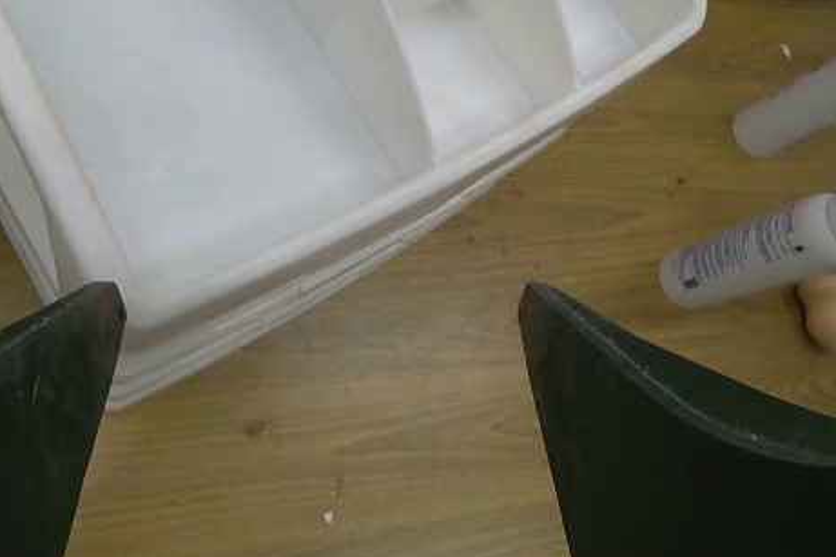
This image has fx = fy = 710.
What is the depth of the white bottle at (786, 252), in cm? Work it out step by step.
Real size ≈ 4.2 cm
Endpoints: (774, 213), (795, 281)
Size in the image = √((795 − 774)² + (281 − 213)²) = 71 px
Depth = focal length × real size ÷ size in the image = 710 × 4.2 ÷ 71 = 42.0 cm
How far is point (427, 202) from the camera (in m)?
0.21
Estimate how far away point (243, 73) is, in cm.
21.9
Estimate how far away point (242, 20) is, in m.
0.23
